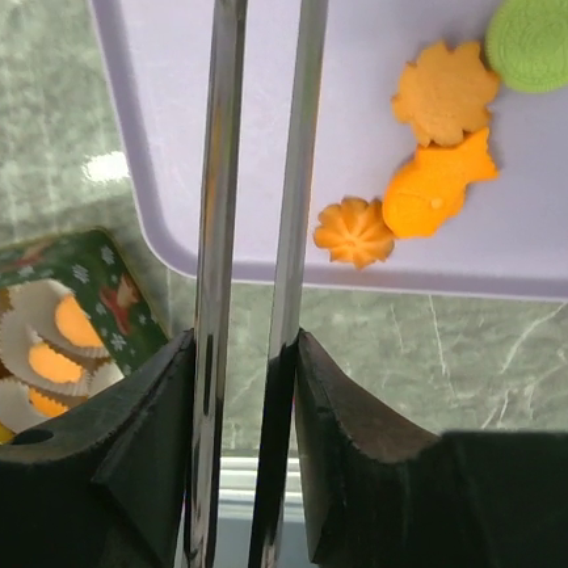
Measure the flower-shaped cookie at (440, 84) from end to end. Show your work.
Real size ~ 4.0 cm
Opposite edges: (421, 53), (469, 131)
Size in the image = sqrt((469 - 421)**2 + (131 - 53)**2) = 92 px
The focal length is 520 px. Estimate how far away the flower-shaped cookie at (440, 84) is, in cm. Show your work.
Distance = focal length * real size / size in the image = 520 * 4.0 / 92 = 22.6 cm
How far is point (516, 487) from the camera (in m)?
0.032
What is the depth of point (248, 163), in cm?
27.2
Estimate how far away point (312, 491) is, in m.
0.092
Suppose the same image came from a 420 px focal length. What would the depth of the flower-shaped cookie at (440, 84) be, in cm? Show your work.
Distance = focal length * real size / size in the image = 420 * 4.0 / 92 = 18.3 cm
